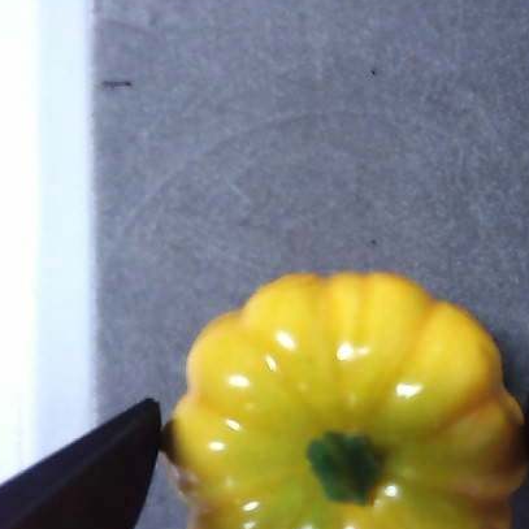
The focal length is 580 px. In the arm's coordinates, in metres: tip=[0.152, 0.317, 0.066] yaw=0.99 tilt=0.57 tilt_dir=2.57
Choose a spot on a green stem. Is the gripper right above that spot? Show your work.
Green stem: pixel (346, 468)
Spot straight below the gripper: (347, 417)
Offset right in the picture: about 0.000 m
Offset up in the picture: about -0.007 m
Picture right, in the arm's axes = (cos(yaw), sin(yaw)) = (cos(0.99), sin(0.99)) = (0.549, 0.836)
Picture up, in the arm's axes = (-sin(yaw), cos(yaw)) = (-0.836, 0.549)
Move = offset right * picture right + offset up * picture up = 0.000 * (0.549, 0.836) + (-0.007) * (-0.836, 0.549) = (0.006, -0.004) m
Goal = tip + move = (0.152, 0.317) + (0.006, -0.004) = (0.158, 0.313) m
Length of the move = sqrt(0.006^2 + (-0.004)^2) = 0.007 m
Lined up (within 0.02 m)? 0.007 < 0.02, so yes
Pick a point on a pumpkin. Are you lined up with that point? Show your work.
Pumpkin: pixel (346, 355)
Spot straight below the gripper: (347, 417)
Offset right in the picture: about 0.000 m
Offset up in the picture: about 0.012 m
Picture right, in the arm's axes = (cos(yaw), sin(yaw)) = (cos(0.99), sin(0.99)) = (0.549, 0.836)
Picture up, in the arm's axes = (-sin(yaw), cos(yaw)) = (-0.836, 0.549)
Move = offset right * picture right + offset up * picture up = 0.000 * (0.549, 0.836) + 0.012 * (-0.836, 0.549) = (-0.010, 0.007) m
Goal = tip + move = (0.152, 0.317) + (-0.010, 0.007) = (0.142, 0.324) m
Length of the move = sqrt((-0.010)^2 + 0.007^2) = 0.012 m
Lined up (within 0.02 m)? 0.012 < 0.02, so yes
